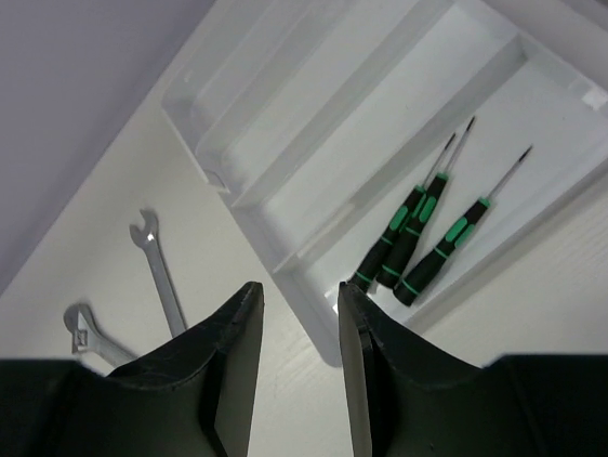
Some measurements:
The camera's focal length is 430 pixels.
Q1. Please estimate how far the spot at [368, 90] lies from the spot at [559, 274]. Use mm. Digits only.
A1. 213

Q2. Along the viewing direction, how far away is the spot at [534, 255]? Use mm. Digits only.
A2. 297

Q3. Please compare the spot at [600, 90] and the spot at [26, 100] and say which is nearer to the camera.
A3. spot at [600, 90]

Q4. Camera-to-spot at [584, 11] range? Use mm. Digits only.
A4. 301

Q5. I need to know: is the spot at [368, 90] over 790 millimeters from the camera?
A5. no

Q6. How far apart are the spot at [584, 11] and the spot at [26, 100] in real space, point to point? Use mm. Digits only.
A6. 556

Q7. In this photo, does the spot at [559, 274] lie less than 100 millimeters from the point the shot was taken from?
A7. no

